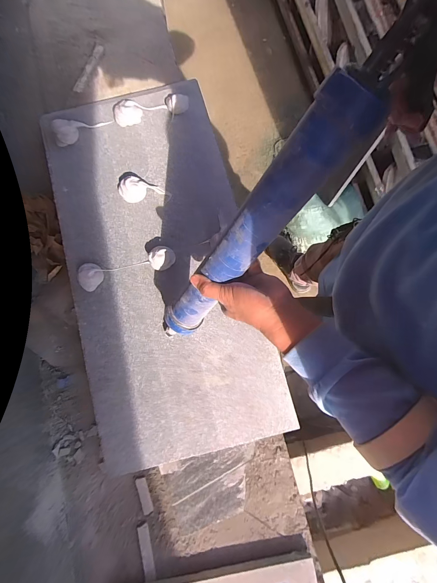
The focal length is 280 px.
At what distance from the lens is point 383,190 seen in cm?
110.6

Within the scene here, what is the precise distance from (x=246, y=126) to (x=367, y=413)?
1.566m

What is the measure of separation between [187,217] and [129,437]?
1.401 feet

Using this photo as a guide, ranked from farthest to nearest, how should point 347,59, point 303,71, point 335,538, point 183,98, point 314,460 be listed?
point 303,71 > point 347,59 > point 335,538 > point 314,460 > point 183,98

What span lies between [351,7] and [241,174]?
28.91 inches

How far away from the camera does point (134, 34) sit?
0.680 metres

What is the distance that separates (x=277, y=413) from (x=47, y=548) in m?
0.445

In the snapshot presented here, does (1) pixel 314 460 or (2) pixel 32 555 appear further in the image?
(1) pixel 314 460

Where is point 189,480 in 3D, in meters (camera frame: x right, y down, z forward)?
(-0.052, 0.341, 0.499)

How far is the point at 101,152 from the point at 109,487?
67.8 centimetres

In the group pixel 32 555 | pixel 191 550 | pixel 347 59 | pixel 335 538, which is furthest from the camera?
pixel 347 59

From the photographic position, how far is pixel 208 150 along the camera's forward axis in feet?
1.958

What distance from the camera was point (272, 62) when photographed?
155.8 cm

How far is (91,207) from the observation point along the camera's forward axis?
0.573 m

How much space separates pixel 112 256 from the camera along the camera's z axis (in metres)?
0.550

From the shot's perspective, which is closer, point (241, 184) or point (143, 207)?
point (143, 207)

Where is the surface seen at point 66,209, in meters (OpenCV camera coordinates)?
(-0.316, -0.170, 0.575)

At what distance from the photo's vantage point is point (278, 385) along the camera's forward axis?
497 mm

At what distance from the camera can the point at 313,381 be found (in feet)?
0.996

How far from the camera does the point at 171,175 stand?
58.2cm

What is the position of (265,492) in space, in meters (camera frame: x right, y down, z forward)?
(0.087, 0.372, 0.512)

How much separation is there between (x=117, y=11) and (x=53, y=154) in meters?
0.434

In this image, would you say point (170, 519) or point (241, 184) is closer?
point (170, 519)
